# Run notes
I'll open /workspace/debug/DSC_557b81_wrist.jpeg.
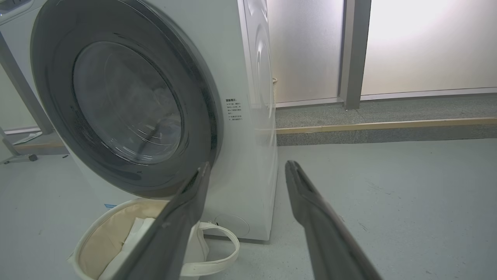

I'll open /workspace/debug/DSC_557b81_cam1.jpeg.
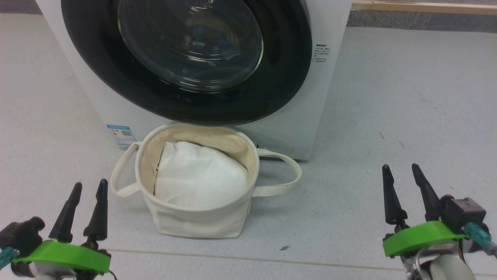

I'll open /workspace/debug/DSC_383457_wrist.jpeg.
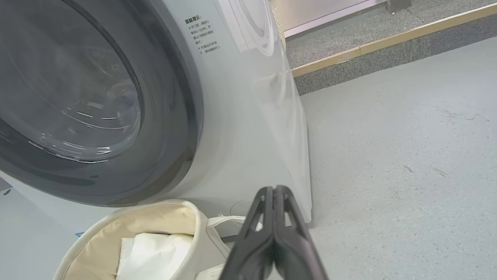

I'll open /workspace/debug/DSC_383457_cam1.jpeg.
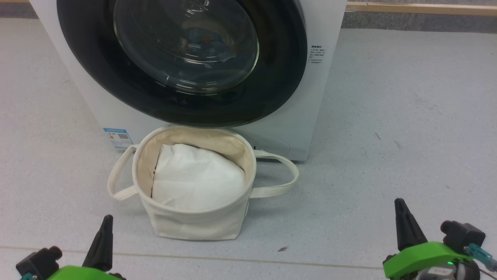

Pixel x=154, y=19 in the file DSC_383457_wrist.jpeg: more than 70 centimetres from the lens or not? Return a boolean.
False
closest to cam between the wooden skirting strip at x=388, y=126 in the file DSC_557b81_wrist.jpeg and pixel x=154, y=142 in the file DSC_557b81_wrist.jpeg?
Pixel x=154, y=142 in the file DSC_557b81_wrist.jpeg is the nearer one.
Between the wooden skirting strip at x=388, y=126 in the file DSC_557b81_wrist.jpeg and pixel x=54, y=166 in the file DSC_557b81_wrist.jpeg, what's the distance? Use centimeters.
I get 230.1 centimetres.
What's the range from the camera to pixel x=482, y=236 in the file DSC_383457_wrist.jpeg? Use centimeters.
Roughly 44.8 centimetres from the viewpoint.
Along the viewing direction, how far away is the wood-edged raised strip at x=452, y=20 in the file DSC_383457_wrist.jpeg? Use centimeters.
90.7 centimetres or so.
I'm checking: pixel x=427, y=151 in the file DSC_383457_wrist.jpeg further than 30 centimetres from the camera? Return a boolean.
True
